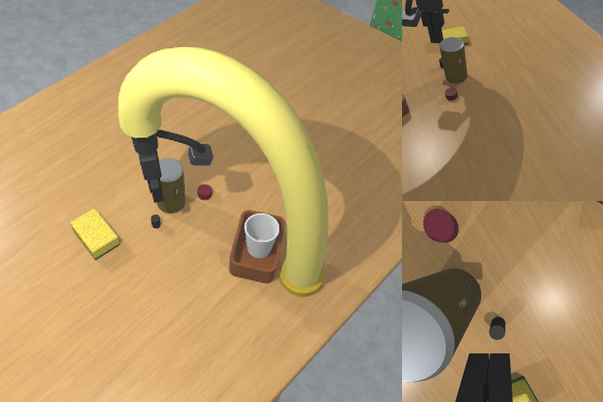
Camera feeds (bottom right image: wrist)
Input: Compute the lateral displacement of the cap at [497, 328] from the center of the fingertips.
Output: 0.4 centimetres to the right.
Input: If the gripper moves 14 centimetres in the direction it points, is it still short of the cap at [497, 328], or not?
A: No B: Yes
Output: A
